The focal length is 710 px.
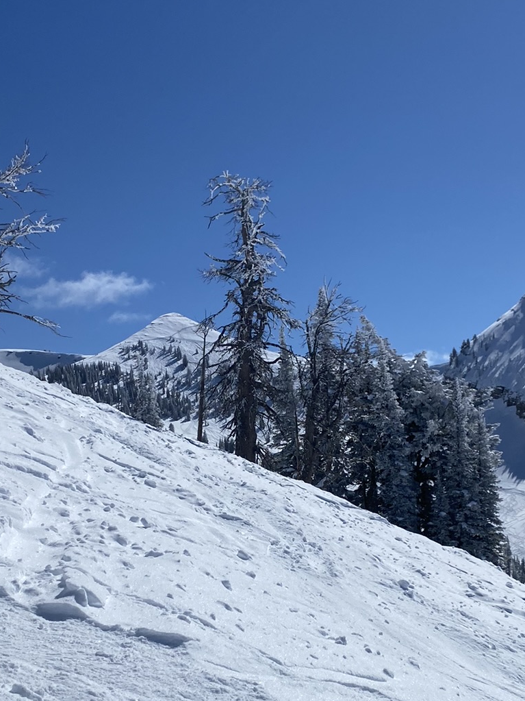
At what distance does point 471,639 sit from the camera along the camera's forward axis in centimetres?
734

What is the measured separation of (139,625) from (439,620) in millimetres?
4030

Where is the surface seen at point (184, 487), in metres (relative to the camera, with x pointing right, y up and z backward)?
(-1.09, -1.97, -9.80)

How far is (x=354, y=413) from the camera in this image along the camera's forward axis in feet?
96.7

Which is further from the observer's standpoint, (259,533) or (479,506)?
(479,506)

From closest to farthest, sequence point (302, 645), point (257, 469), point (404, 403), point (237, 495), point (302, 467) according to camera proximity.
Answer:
point (302, 645), point (237, 495), point (257, 469), point (302, 467), point (404, 403)

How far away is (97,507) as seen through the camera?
773 cm

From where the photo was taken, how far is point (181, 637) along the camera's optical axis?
5.06 meters

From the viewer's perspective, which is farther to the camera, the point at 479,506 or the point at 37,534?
the point at 479,506

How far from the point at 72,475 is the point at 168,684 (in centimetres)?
460

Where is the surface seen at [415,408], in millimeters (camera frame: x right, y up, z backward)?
(6576, -2617, -30123)

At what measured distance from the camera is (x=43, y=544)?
6.24 meters

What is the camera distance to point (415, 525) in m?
28.0

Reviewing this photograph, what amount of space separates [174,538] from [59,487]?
61.1 inches

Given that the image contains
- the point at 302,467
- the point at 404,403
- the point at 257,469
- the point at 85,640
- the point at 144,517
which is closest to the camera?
the point at 85,640

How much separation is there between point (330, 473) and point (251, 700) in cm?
2269

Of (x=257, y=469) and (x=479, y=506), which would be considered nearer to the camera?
(x=257, y=469)

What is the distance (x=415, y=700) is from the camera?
528 centimetres

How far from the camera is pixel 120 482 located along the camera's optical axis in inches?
358

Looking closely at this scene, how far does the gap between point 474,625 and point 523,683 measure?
1239 mm

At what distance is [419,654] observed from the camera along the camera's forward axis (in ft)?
21.3

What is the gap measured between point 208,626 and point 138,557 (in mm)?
1336

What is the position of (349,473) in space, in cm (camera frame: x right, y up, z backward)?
(375, -543, -2985)
